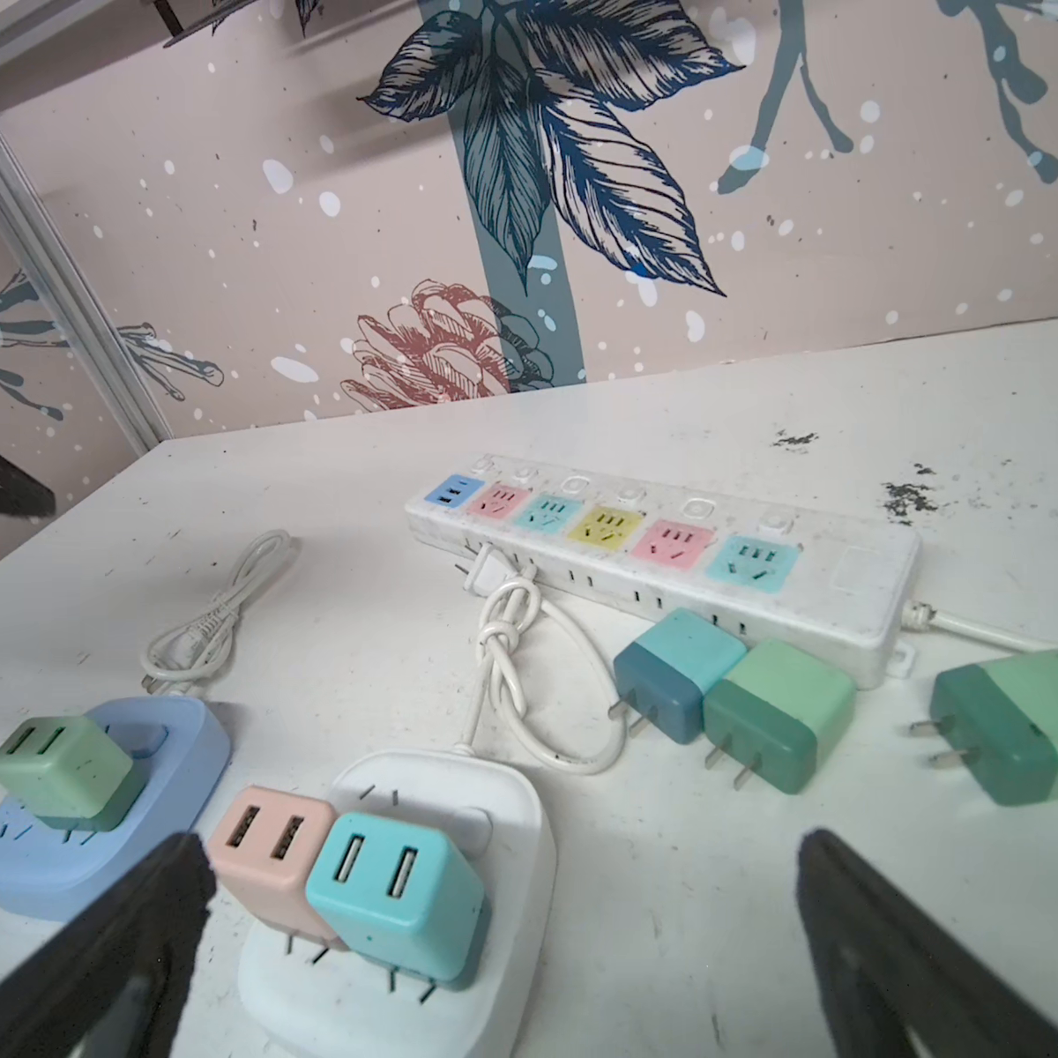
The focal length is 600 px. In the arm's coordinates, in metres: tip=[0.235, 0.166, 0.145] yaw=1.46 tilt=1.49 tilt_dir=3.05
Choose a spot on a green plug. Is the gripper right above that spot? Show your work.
Green plug: pixel (59, 762)
Spot straight below the gripper: below the picture
Error right in the picture ≈ -0.202 m
Error up in the picture ≈ 0.107 m
Picture right, in the arm's axes = (cos(yaw), sin(yaw)) = (cos(1.46), sin(1.46)) = (0.111, 0.994)
Picture up, in the arm's axes = (-sin(yaw), cos(yaw)) = (-0.994, 0.111)
Move = error right × picture right + error up × picture up = -0.202 × (0.111, 0.994) + 0.107 × (-0.994, 0.111) = (-0.129, -0.189) m
Goal = tip + move = (0.235, 0.166) + (-0.129, -0.189) = (0.106, -0.023) m
Length of the move = √((-0.129)² + (-0.189)²) = 0.229 m
Lined up (within 0.02 m)? 0.229 ≥ 0.02, so no
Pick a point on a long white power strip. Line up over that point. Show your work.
Long white power strip: pixel (794, 575)
Spot straight below the gripper: below the picture
Error right in the picture ≈ 0.115 m
Error up in the picture ≈ 0.167 m
Picture right, in the arm's axes = (cos(yaw), sin(yaw)) = (cos(1.46), sin(1.46)) = (0.111, 0.994)
Picture up, in the arm's axes = (-sin(yaw), cos(yaw)) = (-0.994, 0.111)
Move = error right × picture right + error up × picture up = 0.115 × (0.111, 0.994) + 0.167 × (-0.994, 0.111) = (-0.153, 0.133) m
Goal = tip + move = (0.235, 0.166) + (-0.153, 0.133) = (0.082, 0.299) m
Length of the move = √((-0.153)² + 0.133²) = 0.203 m
Lined up before moving (within 0.02 m)? 0.203 ≥ 0.02, so no
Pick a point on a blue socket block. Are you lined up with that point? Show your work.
Blue socket block: pixel (671, 666)
Spot straight below the gripper: below the picture
Error right in the picture ≈ 0.050 m
Error up in the picture ≈ 0.133 m
Picture right, in the arm's axes = (cos(yaw), sin(yaw)) = (cos(1.46), sin(1.46)) = (0.111, 0.994)
Picture up, in the arm's axes = (-sin(yaw), cos(yaw)) = (-0.994, 0.111)
Move = error right × picture right + error up × picture up = 0.050 × (0.111, 0.994) + 0.133 × (-0.994, 0.111) = (-0.127, 0.064) m
Goal = tip + move = (0.235, 0.166) + (-0.127, 0.064) = (0.108, 0.230) m
Length of the move = √((-0.127)² + 0.064²) = 0.142 m
Lined up (within 0.02 m)? 0.142 ≥ 0.02, so no
